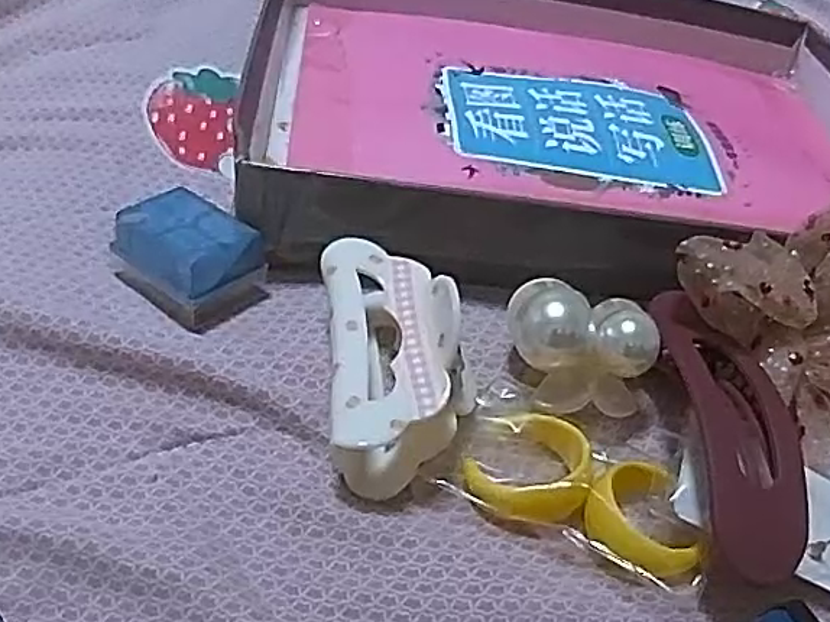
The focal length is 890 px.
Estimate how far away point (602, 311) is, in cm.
25.8
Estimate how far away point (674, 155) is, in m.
0.376
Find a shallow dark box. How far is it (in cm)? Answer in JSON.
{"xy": [605, 263], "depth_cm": 29.3}
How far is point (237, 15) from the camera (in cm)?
41.8
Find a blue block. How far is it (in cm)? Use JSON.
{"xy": [187, 252], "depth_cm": 26.6}
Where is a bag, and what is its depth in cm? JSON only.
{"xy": [586, 495], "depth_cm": 23.3}
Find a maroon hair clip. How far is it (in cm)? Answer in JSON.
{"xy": [738, 444], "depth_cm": 22.2}
